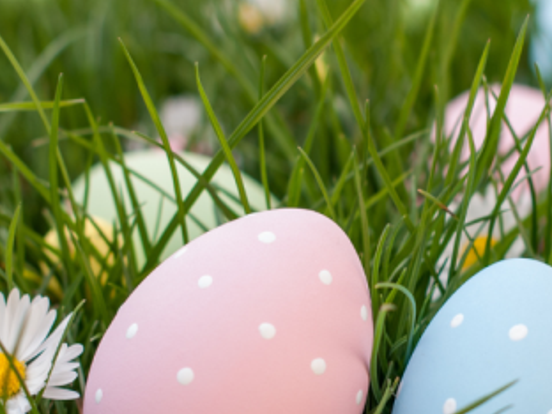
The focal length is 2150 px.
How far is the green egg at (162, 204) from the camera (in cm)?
40.0
